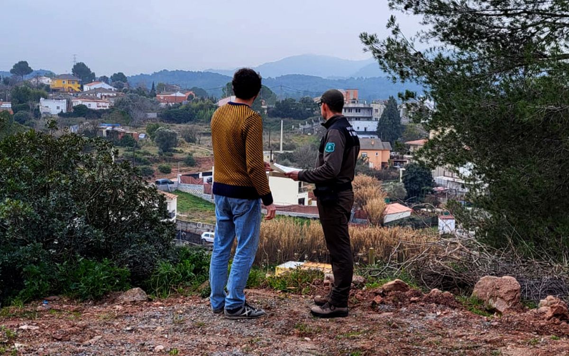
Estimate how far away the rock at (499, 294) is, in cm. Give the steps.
Endpoints: (471, 294), (520, 294)
True size ≈ 35.0 cm
Apparent size = 520 - 471 = 49 px
Focal length ≈ 580 px
Distance from the camera = focal length × true size / apparent size = 580 × 35.0 / 49 = 414.3 cm
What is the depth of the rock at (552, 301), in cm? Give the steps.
Endpoints: (538, 304), (566, 304)
True size ≈ 19.3 cm
Apparent size = 566 - 538 = 28 px
Distance from the camera = focal length × true size / apparent size = 580 × 19.3 / 28 = 399.8 cm
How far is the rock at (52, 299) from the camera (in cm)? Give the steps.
Endpoints: (44, 299), (61, 297)
True size ≈ 12.5 cm
Apparent size = √((61 - 44)² + (299 - 297)²) = 17 px
Distance from the camera = focal length × true size / apparent size = 580 × 12.5 / 17 = 426.5 cm
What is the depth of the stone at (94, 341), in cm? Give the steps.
Endpoints: (86, 344), (101, 335)
True size ≈ 9.9 cm
Apparent size = √((101 - 86)² + (344 - 335)²) = 17 px
Distance from the camera = focal length × true size / apparent size = 580 × 9.9 / 17 = 337.8 cm
